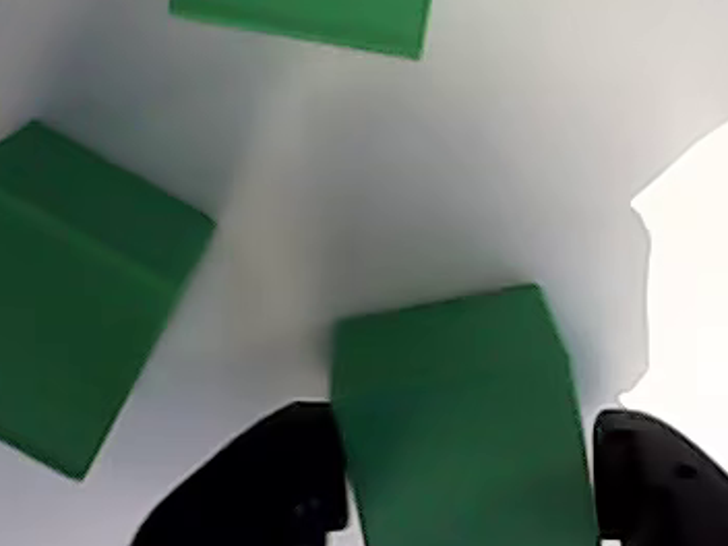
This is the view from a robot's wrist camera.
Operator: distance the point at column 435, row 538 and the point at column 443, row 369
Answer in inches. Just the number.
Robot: 0.7
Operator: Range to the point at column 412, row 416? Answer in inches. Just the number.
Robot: 4.3
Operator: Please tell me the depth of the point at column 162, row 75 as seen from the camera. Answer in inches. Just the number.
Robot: 4.6
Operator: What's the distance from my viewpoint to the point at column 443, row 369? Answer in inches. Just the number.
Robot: 4.4
